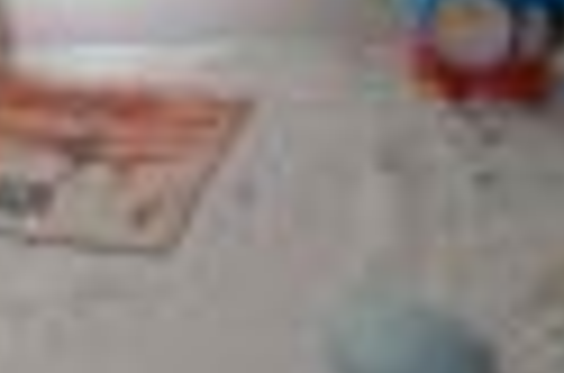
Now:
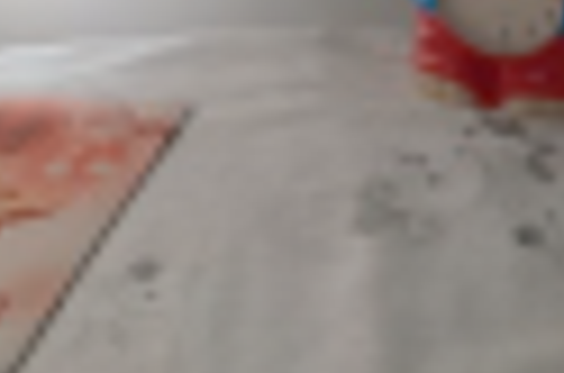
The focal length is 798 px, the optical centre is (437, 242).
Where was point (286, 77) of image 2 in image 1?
[318, 77]
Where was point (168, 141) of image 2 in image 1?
[243, 115]
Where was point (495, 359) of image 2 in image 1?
[465, 240]
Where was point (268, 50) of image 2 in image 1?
[302, 58]
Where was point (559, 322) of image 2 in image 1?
[502, 224]
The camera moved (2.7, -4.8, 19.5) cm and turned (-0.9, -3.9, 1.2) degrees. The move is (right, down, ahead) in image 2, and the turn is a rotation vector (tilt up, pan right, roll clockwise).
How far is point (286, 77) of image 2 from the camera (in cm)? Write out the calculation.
In image 1: (318, 77)
Lens distortion: small
With the camera's turn undone = (318, 77) rotated by (0.9, 3.9, -1.2) degrees = (369, 67)
Shift in x = 369 - 286 = 83 px
Pixels from centre = 369 - 437 = -68 px
Depth = (focal length · move right - pixels from centre · move ahead) / shift = (798 · 2.7 - (-68) · 19.5) / 83 = (2154.6 - (-1326)) / 83 = 3480.6 / 83 = 41.9 cm
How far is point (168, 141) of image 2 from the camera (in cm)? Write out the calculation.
In image 1: (243, 115)
Lens distortion: too large to triangulate
Estimated depth ≈ 37.0 cm
